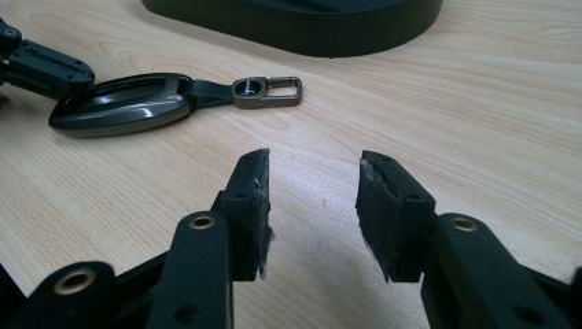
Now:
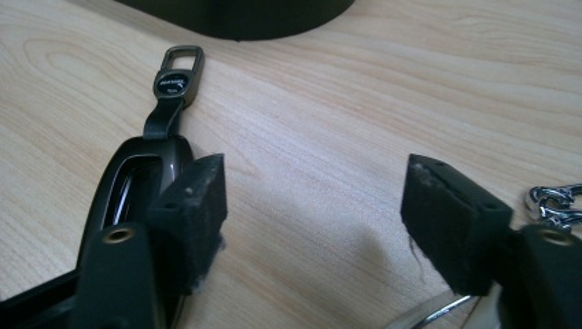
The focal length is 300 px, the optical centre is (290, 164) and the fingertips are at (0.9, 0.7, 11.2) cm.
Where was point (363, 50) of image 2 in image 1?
[450, 60]
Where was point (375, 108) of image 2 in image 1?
[470, 109]
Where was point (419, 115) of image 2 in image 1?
[517, 114]
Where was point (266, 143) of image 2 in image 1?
[369, 137]
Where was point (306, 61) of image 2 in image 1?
[397, 71]
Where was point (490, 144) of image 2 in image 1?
out of view
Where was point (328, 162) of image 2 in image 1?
[427, 152]
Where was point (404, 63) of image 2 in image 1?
[493, 70]
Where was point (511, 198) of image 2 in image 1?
out of view
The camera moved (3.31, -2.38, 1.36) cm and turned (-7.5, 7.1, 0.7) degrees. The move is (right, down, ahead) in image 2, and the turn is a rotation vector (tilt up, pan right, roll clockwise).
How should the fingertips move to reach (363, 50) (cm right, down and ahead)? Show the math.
Same point in image 1: (450, 60)
Lens distortion: small
Corrected for the turn = (450, 60) rotated by (7.5, -7.1, -0.7) degrees = (411, 19)
Parallax in x = 411 - 363 = 48 px
Pixels from centre = 411 - 290 = 121 px
Depth = (focal length * move right - pixels from centre * move ahead) / parallax = (300 * 3.31 - 121 * 1.36) / 48 = (993 - 164.56) / 48 = 828.44 / 48 = 17.3 cm
Right of the camera = (x - centre x) * depth / focal length = (363 - 290) * 17.3 / 300 = 4.2 cm
Down from the camera = (y - centre y) * depth / focal length = (50 - 164) * 17.3 / 300 = -6.6 cm
Offset = (right, down, depth) - fingertips = (4.2, -6.6, 17.3) - (0.9, 0.7, 11.2) = (3.3, -7.3, 6.1) cm
If I closed now, would that point be between the fingertips? no
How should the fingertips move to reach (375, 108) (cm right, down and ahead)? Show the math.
Same point in image 1: (470, 109)
Lens distortion: small
Corrected for the turn = (470, 109) rotated by (7.5, -7.1, -0.7) degrees = (427, 70)
Parallax in x = 427 - 375 = 52 px
Pixels from centre = 427 - 290 = 137 px
Depth = (focal length * move right - pixels from centre * move ahead) / parallax = (300 * 3.31 - 137 * 1.36) / 52 = (993 - 186.32) / 52 = 806.68 / 52 = 15.5 cm
Right of the camera = (x - centre x) * depth / focal length = (375 - 290) * 15.5 / 300 = 4.4 cm
Down from the camera = (y - centre y) * depth / focal length = (108 - 164) * 15.5 / 300 = -2.9 cm
Offset = (right, down, depth) - fingertips = (4.4, -2.9, 15.5) - (0.9, 0.7, 11.2) = (3.5, -3.6, 4.3) cm
If I closed now, would that point be between the fingertips? no
